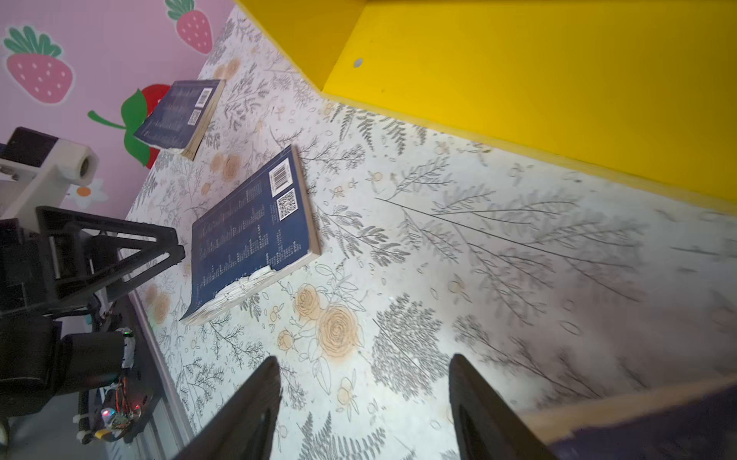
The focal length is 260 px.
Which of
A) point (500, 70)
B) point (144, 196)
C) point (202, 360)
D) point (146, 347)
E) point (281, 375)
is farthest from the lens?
point (144, 196)

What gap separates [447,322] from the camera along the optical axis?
0.564 ft

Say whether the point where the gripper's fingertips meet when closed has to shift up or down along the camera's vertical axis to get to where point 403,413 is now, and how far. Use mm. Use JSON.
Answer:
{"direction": "down", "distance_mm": 67}

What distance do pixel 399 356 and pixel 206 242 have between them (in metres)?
0.27

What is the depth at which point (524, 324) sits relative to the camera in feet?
0.50

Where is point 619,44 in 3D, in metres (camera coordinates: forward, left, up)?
(0.152, -0.150, 0.099)

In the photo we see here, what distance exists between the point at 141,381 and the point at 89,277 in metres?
0.21

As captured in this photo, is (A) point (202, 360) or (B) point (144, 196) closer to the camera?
(A) point (202, 360)

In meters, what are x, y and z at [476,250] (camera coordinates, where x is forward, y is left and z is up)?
(0.174, -0.075, -0.016)

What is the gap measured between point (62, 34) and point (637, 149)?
27.67 inches

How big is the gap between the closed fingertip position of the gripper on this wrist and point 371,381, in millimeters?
108

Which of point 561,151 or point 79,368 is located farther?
point 79,368

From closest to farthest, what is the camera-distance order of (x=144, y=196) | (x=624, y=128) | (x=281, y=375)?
(x=624, y=128) → (x=281, y=375) → (x=144, y=196)

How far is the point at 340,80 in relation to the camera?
26.5 centimetres

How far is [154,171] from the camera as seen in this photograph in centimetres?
47.6

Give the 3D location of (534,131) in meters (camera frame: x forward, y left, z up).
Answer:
(0.164, -0.108, 0.056)

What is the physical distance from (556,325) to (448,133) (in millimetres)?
141

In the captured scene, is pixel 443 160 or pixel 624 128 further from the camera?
pixel 443 160

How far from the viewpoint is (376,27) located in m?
0.26

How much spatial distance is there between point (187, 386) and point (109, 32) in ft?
1.77

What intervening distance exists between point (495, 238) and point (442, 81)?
0.12 metres

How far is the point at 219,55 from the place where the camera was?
1.507 feet

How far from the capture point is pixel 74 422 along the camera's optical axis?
0.35 m

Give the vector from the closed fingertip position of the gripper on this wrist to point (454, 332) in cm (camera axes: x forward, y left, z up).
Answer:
(7.4, -6.0, -1.5)

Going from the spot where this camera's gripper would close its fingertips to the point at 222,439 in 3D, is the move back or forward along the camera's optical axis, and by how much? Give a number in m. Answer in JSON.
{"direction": "back", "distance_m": 0.035}

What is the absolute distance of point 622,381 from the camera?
127 millimetres

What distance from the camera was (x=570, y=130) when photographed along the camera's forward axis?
0.15 metres
